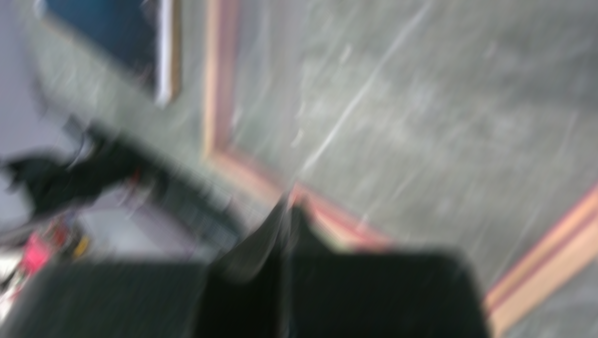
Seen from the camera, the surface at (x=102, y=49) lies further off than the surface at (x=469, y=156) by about 19.4 centimeters.
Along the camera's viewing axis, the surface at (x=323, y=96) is 26.5 centimeters out.
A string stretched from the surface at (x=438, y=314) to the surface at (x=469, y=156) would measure 21.9 centimeters.
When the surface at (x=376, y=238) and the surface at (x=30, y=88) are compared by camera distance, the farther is the surface at (x=30, y=88).
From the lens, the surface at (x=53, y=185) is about 41.1 centimeters away.
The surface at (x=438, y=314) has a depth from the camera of 3.0 centimeters.
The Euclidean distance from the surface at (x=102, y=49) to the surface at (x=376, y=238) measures 43.2 centimeters.
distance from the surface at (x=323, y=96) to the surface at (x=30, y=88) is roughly 66.7 centimeters
